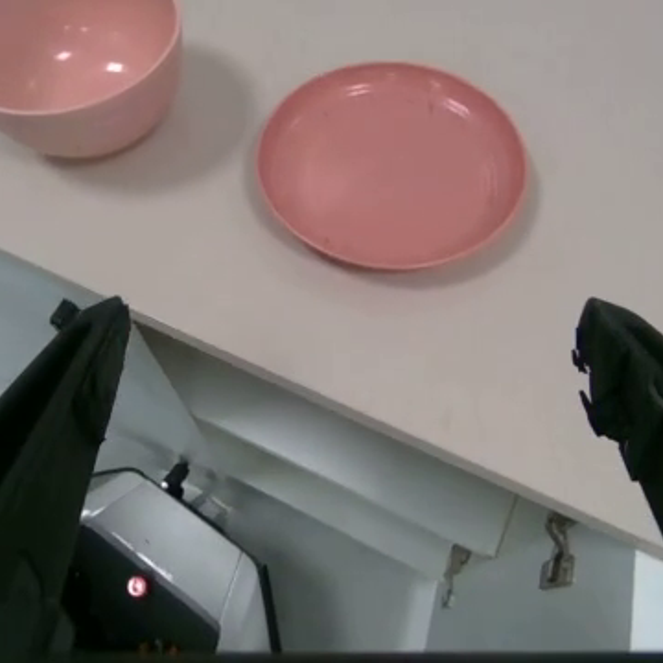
> Determine whether the pink plate located at (393, 164) is narrower than 30 cm. Return a boolean.
true
> how far is it the pink bowl located at (63, 69) to the pink plate located at (393, 164)
[cm]
23.9
> What distance is the pink plate located at (393, 164) from the camera at in cm?
39.2
